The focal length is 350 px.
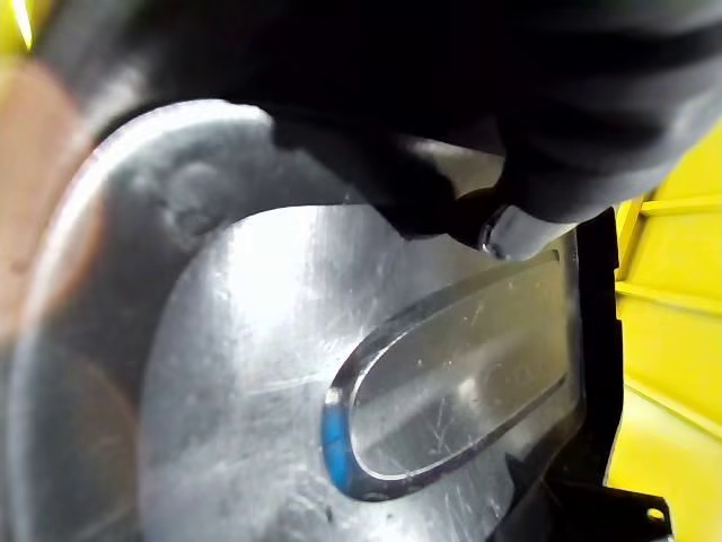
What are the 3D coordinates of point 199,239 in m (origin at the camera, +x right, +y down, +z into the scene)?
(-0.031, -0.010, 0.064)

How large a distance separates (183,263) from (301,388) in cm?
3.6

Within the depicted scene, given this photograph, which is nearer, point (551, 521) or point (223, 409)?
point (223, 409)

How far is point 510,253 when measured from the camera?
9.5 centimetres

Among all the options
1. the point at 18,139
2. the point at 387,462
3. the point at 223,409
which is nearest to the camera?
the point at 18,139

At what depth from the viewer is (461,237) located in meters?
0.101

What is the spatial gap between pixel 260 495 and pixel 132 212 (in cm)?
6.0

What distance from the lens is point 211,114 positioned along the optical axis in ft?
0.211

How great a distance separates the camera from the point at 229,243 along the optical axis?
6.7cm

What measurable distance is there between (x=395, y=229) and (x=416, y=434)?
2.38 inches

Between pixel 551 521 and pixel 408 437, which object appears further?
pixel 551 521

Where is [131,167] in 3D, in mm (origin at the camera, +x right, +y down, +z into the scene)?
(-39, -21, 58)

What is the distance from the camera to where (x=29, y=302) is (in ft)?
0.166

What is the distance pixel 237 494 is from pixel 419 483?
5.6cm

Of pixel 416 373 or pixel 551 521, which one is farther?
pixel 551 521

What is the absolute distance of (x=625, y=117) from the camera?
54 mm

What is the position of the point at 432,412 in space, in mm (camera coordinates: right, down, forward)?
(20, 37, 109)

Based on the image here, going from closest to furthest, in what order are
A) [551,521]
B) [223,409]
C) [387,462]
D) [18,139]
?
[18,139] < [223,409] < [387,462] < [551,521]

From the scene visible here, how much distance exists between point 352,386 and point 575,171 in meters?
0.067

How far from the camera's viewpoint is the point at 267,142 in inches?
2.78

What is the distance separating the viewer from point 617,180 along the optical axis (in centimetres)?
6.4

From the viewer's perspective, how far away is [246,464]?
7.1 cm

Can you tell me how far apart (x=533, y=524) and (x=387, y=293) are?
0.124 m
